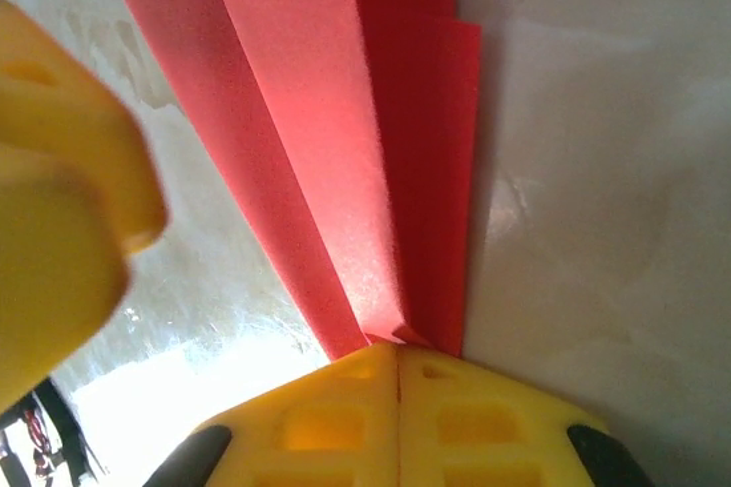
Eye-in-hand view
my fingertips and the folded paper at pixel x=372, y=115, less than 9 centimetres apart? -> Yes
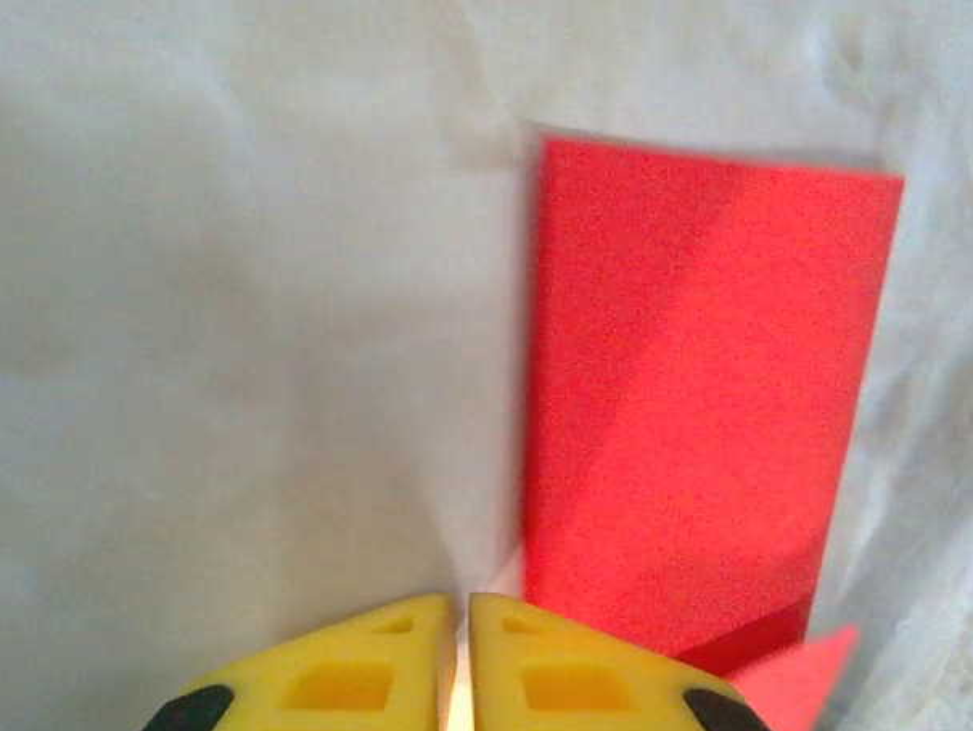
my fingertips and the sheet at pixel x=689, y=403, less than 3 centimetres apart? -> No
